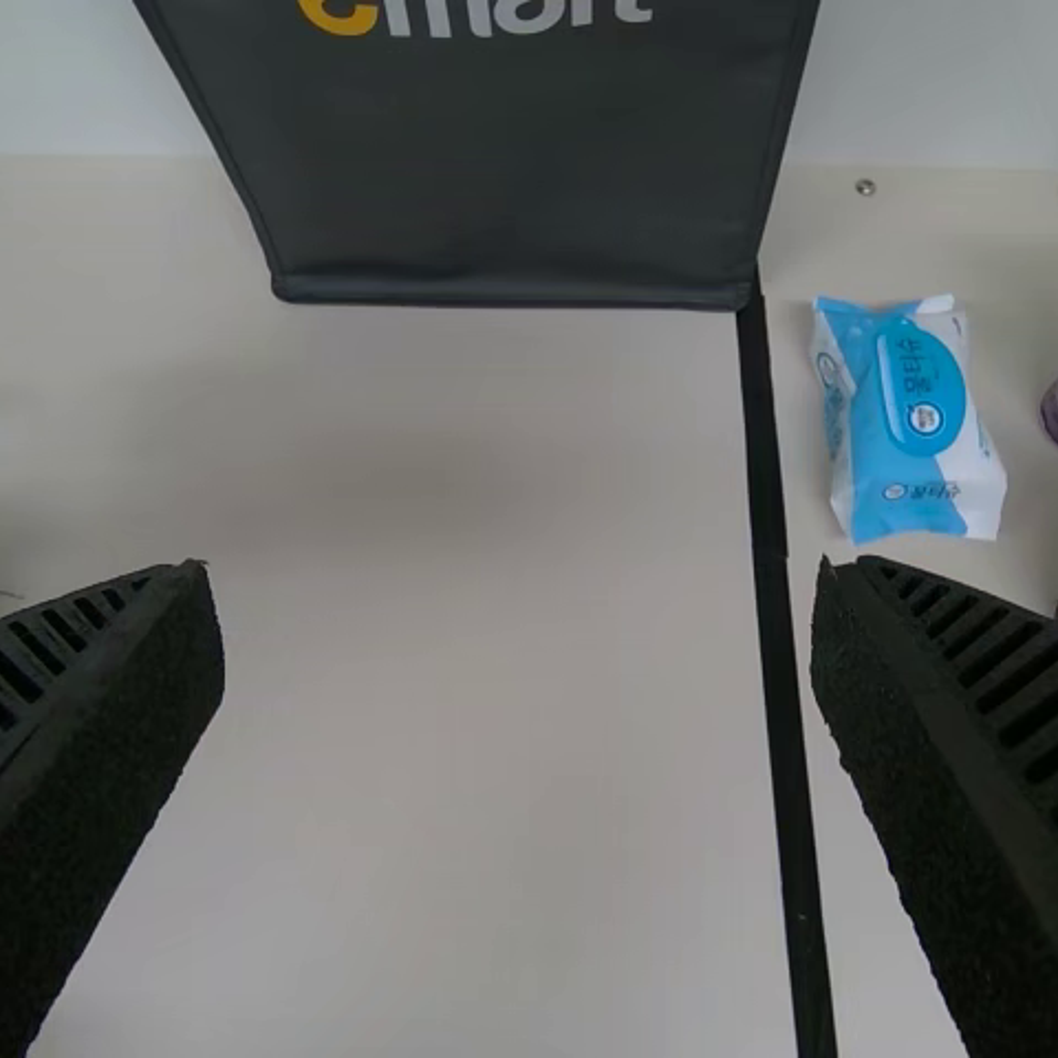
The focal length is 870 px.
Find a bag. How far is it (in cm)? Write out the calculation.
Position in the image: (428, 153)
Edge pixels: (221, 154), (779, 154)
Size in pixels = 779 − 221 = 558 px
Physical size ≈ 28.7 cm
Depth = focal length × physical size / size in pixels = 870 × 28.7 / 558 = 44.7 cm
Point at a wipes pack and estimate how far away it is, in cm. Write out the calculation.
Position in the image: (918, 463)
Edge pixels: (826, 429), (975, 409)
Size in pixels = √((975 − 826)² + (429 − 409)²) = 150 px
Physical size ≈ 7.7 cm
Depth = focal length × physical size / size in pixels = 870 × 7.7 / 150 = 44.7 cm
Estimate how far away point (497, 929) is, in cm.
39.4
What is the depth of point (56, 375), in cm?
51.6
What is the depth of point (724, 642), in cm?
45.3
